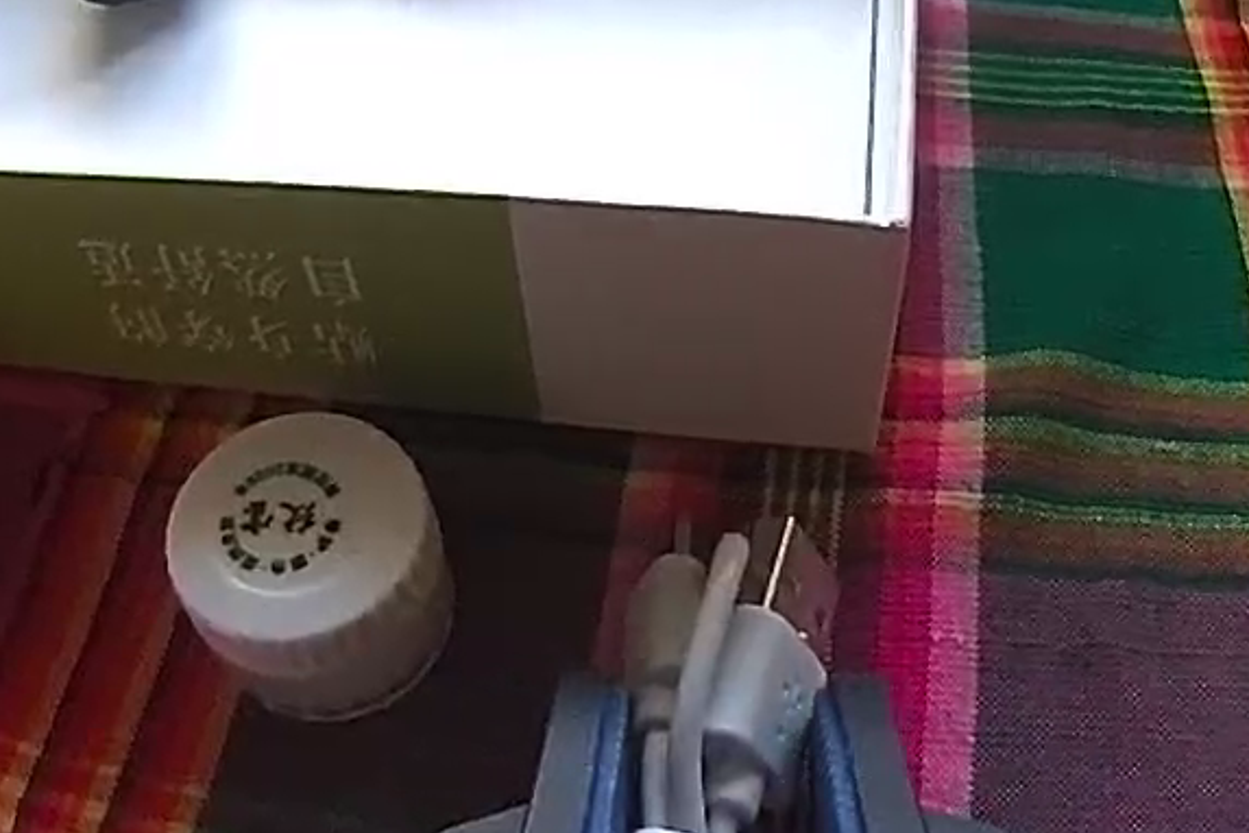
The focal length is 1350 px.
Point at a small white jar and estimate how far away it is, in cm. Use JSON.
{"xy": [308, 563], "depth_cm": 12.2}
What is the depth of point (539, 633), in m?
0.138
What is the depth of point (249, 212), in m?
0.130
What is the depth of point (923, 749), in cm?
12.9
